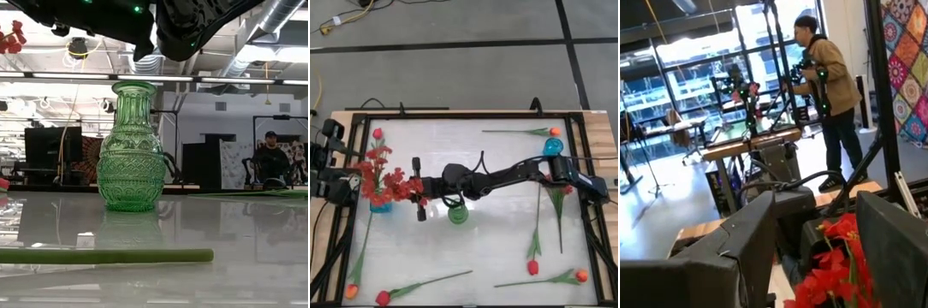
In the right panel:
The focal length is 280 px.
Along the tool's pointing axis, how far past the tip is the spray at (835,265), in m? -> 0.114
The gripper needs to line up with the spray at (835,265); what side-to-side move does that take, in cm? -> 3.1 to the right
